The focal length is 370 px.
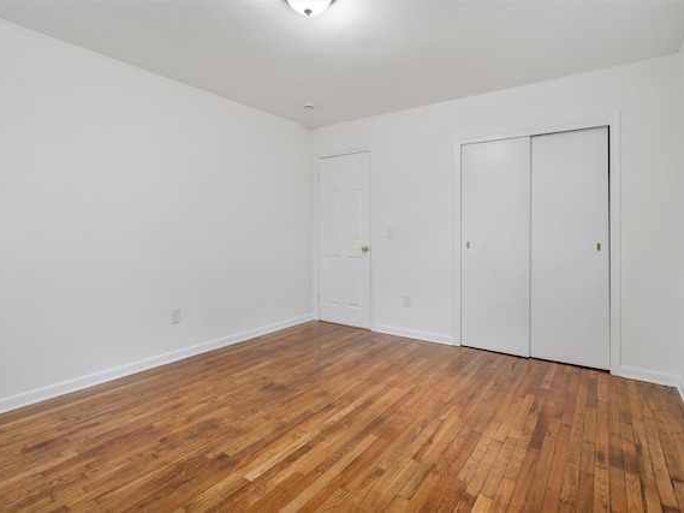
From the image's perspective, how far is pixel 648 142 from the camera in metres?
2.74

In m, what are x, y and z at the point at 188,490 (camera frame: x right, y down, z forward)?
(-0.67, 1.03, 1.64)

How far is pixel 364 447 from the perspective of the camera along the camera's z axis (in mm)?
1948

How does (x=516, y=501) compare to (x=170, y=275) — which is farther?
(x=170, y=275)

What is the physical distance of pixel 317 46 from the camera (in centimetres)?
261

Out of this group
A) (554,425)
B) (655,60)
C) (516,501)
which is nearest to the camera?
(516,501)

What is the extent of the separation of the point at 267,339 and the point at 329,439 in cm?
207

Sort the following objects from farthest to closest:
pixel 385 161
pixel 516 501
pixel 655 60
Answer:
pixel 385 161 → pixel 655 60 → pixel 516 501

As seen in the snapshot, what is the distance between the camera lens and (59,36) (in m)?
2.57

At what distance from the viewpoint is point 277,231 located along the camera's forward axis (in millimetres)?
4336

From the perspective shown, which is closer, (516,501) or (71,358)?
(516,501)

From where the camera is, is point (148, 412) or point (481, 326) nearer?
point (148, 412)

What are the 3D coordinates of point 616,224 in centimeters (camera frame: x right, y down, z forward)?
(217, -26, 286)

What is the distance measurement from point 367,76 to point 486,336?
2.62 metres

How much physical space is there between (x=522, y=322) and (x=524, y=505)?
2.05 m

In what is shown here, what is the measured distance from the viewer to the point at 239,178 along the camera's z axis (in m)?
3.90

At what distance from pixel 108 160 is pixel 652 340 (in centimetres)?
439

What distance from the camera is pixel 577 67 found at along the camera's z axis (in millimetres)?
2889

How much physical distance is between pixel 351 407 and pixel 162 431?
1118mm

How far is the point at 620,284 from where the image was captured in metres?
2.87

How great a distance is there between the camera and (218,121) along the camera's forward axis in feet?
12.0

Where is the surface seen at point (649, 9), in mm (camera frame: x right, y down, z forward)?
(1806, -1452, 2115)

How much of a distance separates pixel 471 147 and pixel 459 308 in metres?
1.59
